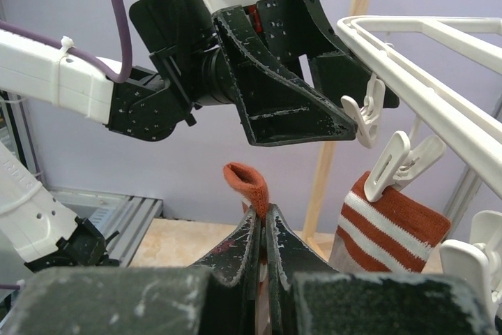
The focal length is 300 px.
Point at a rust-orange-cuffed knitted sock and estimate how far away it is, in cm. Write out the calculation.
Pixel: (247, 179)
Edges: (241, 194), (265, 180)
Span in the image = √((265 − 241)² + (194 − 180)²) = 28 px
Real span ≈ 1.2 cm
Depth = focal length × real span ÷ span in the image = 300 × 1.2 ÷ 28 = 12.9 cm
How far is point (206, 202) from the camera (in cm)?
75.7
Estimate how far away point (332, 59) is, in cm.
23.8
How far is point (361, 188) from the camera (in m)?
0.190
